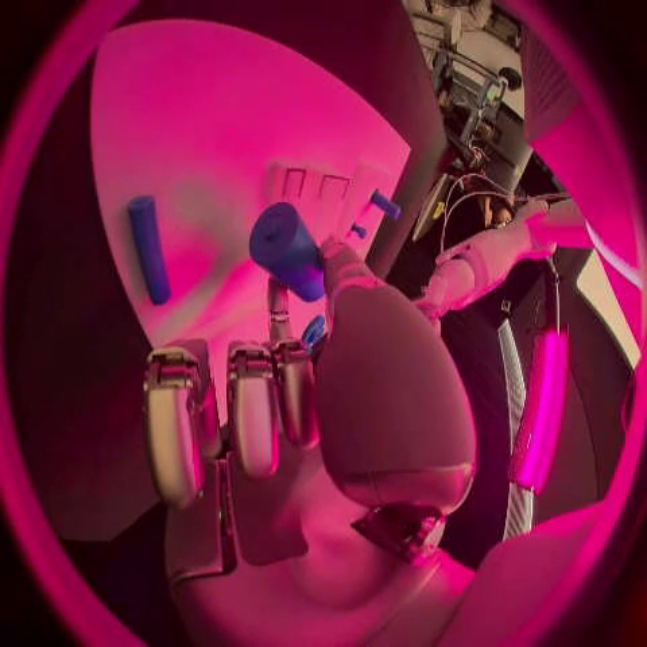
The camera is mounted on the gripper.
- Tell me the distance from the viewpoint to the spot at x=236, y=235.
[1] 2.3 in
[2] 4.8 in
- [2] 4.8 in
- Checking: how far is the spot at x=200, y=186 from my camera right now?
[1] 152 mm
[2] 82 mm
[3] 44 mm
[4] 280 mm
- [2] 82 mm
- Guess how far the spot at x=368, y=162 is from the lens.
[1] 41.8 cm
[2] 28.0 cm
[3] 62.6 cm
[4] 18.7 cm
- [4] 18.7 cm
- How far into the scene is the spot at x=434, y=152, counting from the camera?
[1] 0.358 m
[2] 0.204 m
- [1] 0.358 m
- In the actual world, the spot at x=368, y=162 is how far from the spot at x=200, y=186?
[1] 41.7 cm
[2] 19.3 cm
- [2] 19.3 cm
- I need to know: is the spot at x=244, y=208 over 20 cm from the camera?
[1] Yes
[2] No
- [2] No
